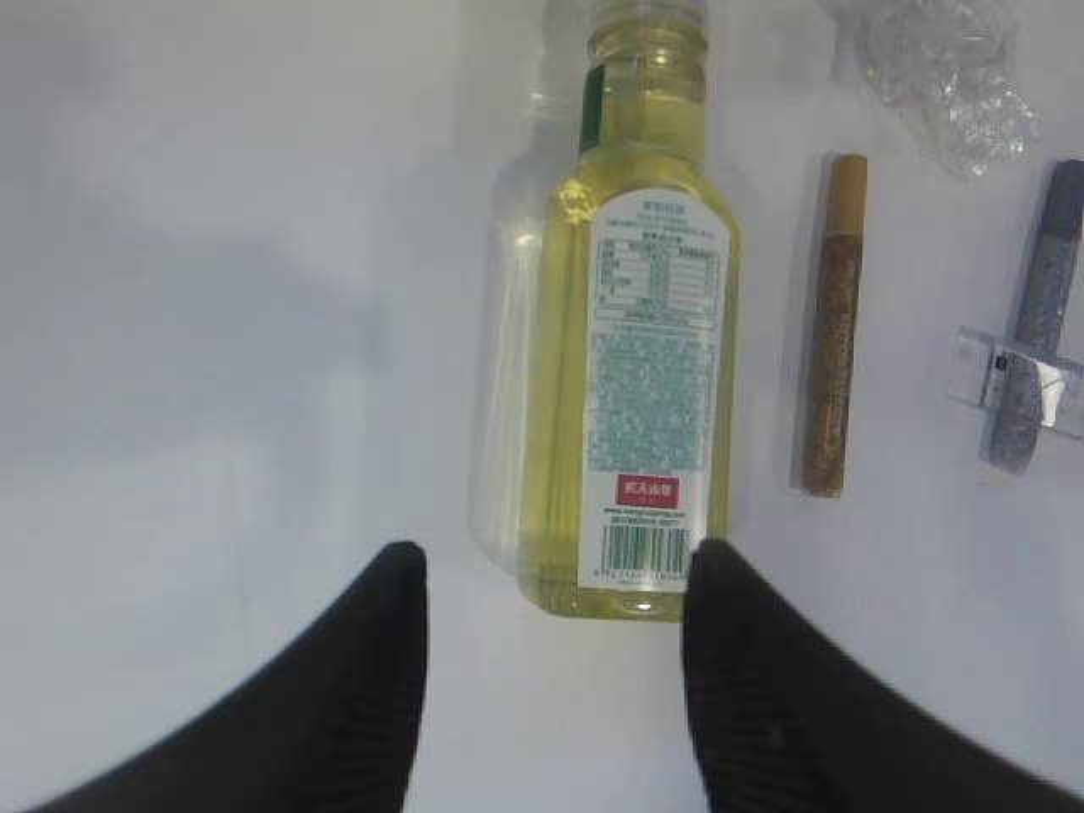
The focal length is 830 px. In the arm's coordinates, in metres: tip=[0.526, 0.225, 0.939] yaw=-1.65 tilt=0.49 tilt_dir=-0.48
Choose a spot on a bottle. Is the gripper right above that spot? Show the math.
Bottle: at (641, 337)
Going straight down, the gripper lands at: (449, 508)
Error right in the picture ≈ 0.048 m
Error up in the picture ≈ 0.054 m
Picture right, in the arm's axes = (cos(yaw), sin(yaw)) = (cos(-1.65), sin(-1.65)) = (-0.079, -0.997)
Picture up, in the arm's axes = (-sin(yaw), cos(yaw)) = (0.997, -0.079)
Move = error right × picture right + error up × picture up = 0.048 × (-0.079, -0.997) + 0.054 × (0.997, -0.079) = (0.050, -0.052) m
Target = tip + move = (0.526, 0.225) + (0.050, -0.052) = (0.576, 0.173) m
Distance to move = √(0.050² + (-0.052)²) = 0.072 m
Lined up (within 0.02 m)? 0.072 ≥ 0.02, so no
